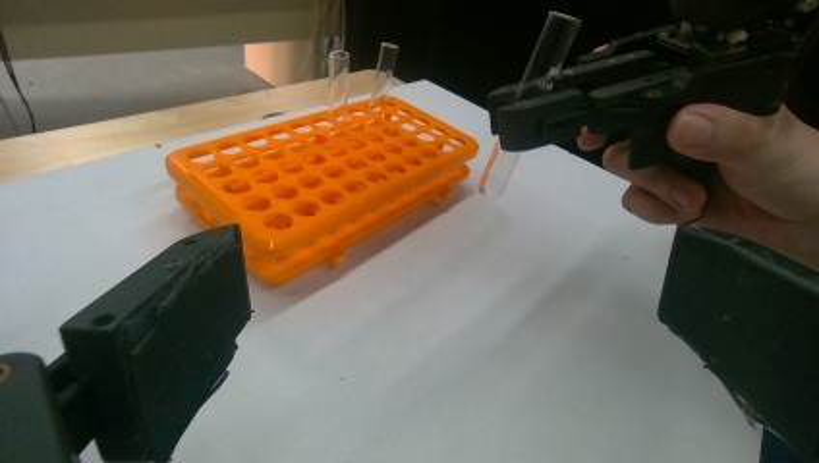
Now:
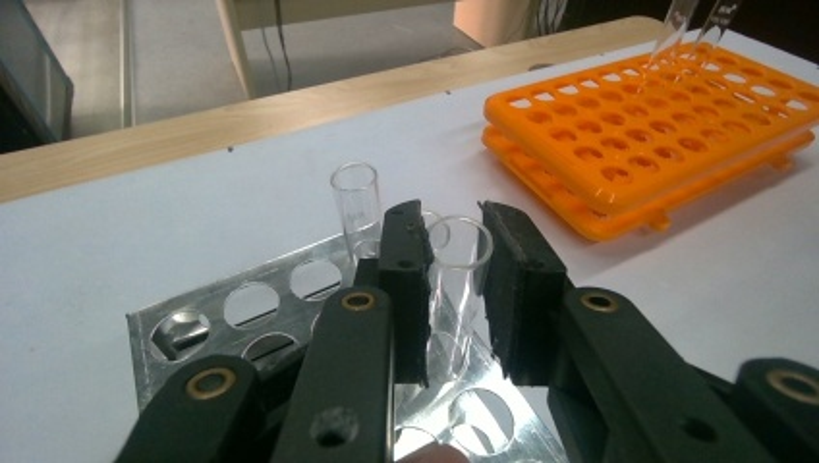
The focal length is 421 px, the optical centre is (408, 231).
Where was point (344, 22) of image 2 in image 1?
[116, 59]
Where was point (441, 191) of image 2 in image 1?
[121, 255]
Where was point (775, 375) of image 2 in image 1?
on the gripper
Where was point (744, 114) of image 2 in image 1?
[405, 158]
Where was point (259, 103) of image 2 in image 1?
out of view
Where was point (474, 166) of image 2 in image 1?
[171, 223]
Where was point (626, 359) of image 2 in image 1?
on the gripper
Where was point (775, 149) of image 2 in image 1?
[438, 183]
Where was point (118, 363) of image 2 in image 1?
out of view
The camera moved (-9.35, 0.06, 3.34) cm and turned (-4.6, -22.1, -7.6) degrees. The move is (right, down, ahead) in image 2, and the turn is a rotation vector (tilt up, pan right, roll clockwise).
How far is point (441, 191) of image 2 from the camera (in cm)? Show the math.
Same point in image 1: (121, 255)
Lens distortion: small
With the camera's turn undone = (121, 255) rotated by (4.6, 22.1, 7.6) degrees = (318, 197)
Disparity in x = 318 - 441 = -123 px
Pixels from centre = 318 - 408 = -90 px
Depth = (focal length × move right - pixels from centre × move ahead) / disparity = (421 × (-9.35) - (-90) × 3.34) / (-123) = (-3936.35 - (-300.6)) / (-123) = -3635.75 / (-123) = 29.6 cm
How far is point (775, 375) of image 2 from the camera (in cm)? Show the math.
Same point in image 1: it moves with the camera, so can't triangulate
Estimated depth ≈ 5.9 cm
